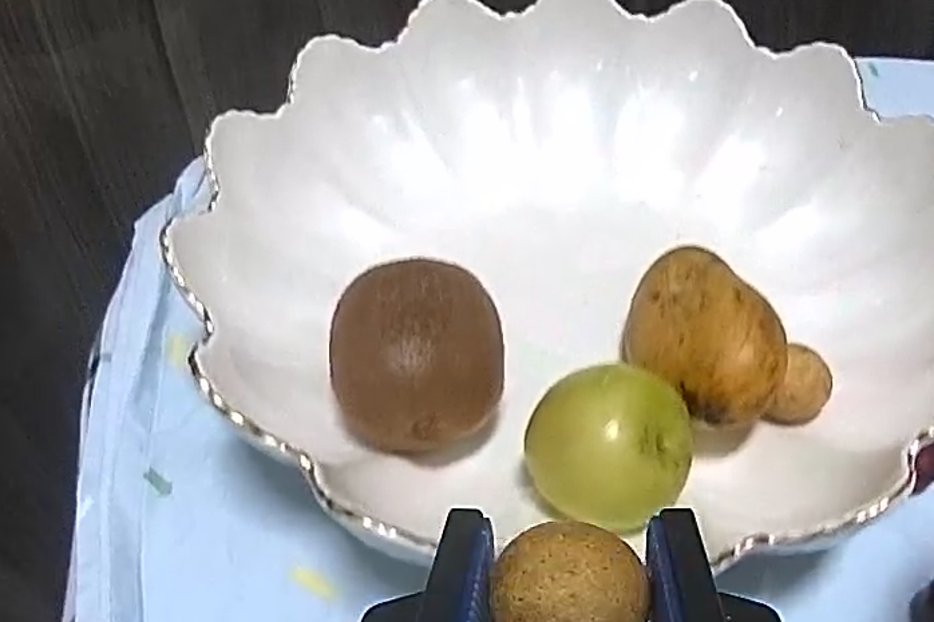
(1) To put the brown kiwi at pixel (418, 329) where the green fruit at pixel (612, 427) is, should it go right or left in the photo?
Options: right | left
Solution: right
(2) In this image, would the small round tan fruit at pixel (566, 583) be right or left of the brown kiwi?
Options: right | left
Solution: right
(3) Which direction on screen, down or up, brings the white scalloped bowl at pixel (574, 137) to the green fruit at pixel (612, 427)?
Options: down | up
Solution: down
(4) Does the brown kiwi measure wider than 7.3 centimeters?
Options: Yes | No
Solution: No
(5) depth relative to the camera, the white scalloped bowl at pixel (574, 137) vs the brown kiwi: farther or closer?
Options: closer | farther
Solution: farther
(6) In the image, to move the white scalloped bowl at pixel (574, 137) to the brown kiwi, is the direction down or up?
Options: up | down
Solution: down
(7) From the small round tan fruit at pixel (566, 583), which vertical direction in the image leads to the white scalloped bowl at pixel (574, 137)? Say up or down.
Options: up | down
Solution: up
